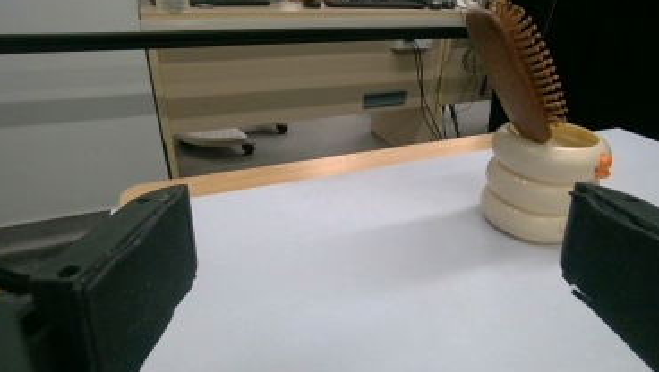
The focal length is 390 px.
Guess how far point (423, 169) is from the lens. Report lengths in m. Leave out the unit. 0.516
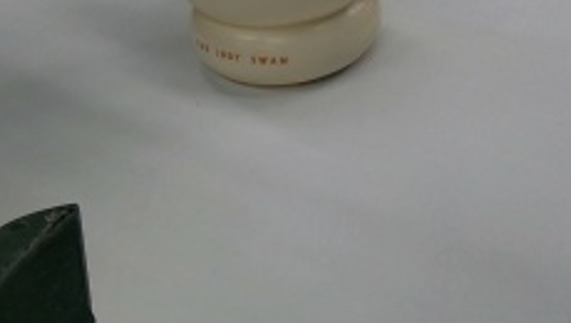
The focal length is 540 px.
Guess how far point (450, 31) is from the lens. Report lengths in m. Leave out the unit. 0.307
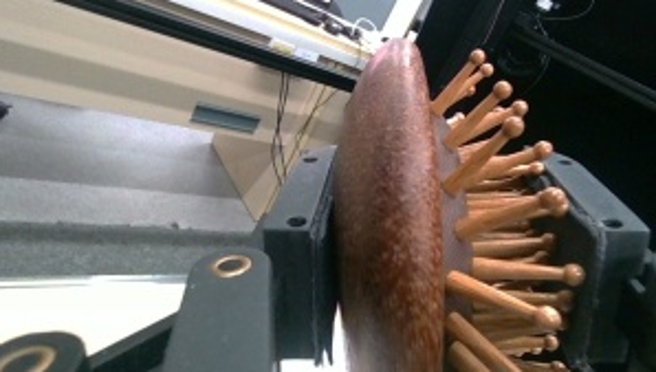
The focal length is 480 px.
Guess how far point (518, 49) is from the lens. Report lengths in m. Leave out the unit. 1.357
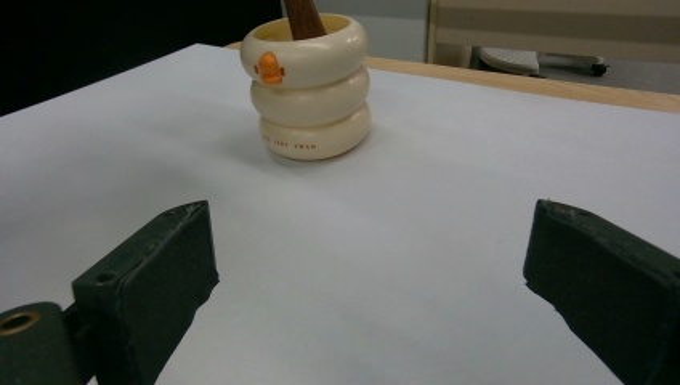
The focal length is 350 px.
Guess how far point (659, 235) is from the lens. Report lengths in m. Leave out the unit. 0.208
